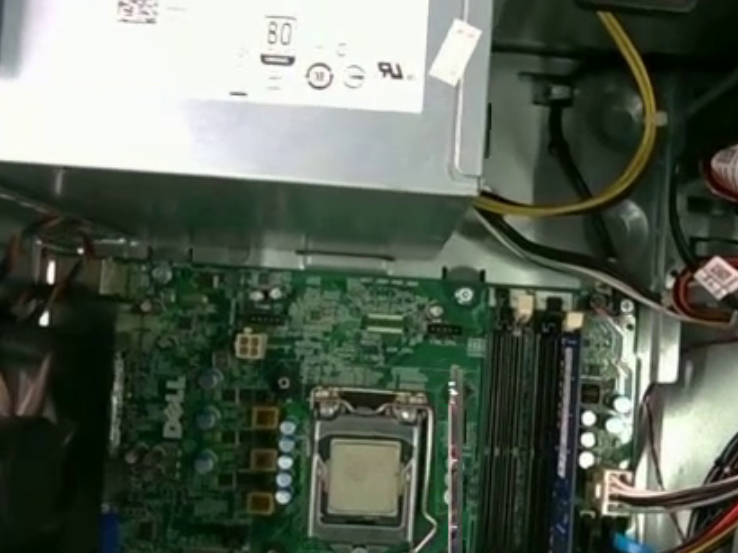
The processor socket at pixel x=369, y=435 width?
5.0 cm
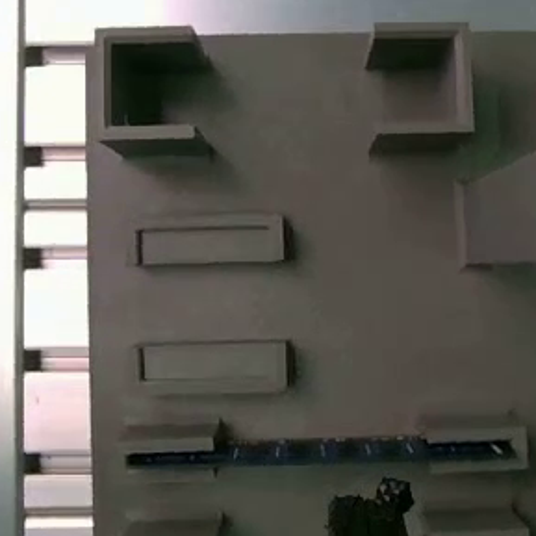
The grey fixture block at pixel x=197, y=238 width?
1.8 cm
